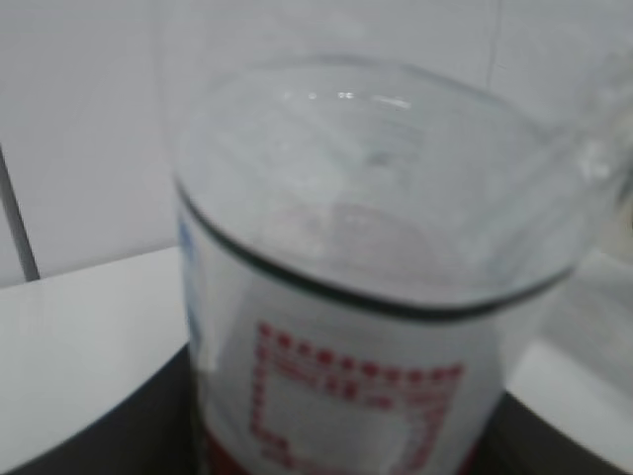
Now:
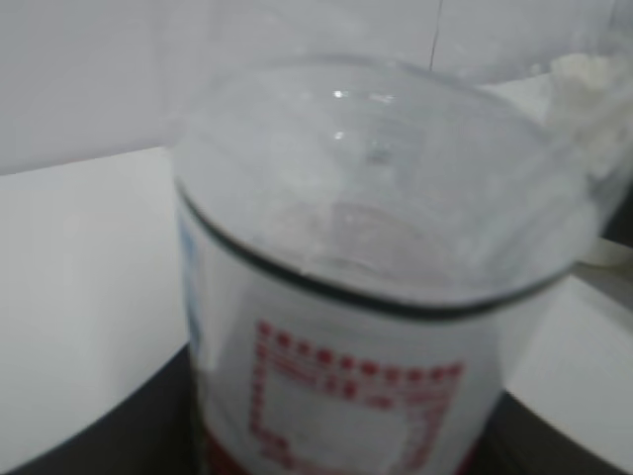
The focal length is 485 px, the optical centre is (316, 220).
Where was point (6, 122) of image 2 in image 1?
[95, 220]
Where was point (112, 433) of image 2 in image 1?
on the gripper
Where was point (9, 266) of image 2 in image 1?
[100, 362]
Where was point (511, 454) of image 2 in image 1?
on the gripper
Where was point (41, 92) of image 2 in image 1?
[125, 193]
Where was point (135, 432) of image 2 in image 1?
on the gripper
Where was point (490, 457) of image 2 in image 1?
on the gripper
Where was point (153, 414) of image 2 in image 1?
on the gripper
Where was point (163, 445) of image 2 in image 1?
on the gripper
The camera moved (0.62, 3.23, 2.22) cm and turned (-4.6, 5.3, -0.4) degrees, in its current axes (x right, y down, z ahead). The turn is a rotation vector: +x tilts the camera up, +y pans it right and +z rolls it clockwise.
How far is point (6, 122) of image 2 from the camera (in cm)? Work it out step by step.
Same point in image 1: (95, 220)
Lens distortion: small
Without the rotation = (95, 220) rotated by (4.6, -5.3, 0.4) degrees = (38, 178)
Disparity in y = 178 - 122 = 56 px
Pixels from centre = 178 - 220 = -42 px
Depth = (focal length * move down - pixels from centre * move ahead) / disparity = (485 * 3.23 - (-42) * 2.22) / 56 = (1566.55 - (-93.24)) / 56 = 1659.79 / 56 = 29.6 cm
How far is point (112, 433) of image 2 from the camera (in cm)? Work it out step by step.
Same point in image 1: it moves with the camera, so can't triangulate
Depth ≈ 7.4 cm
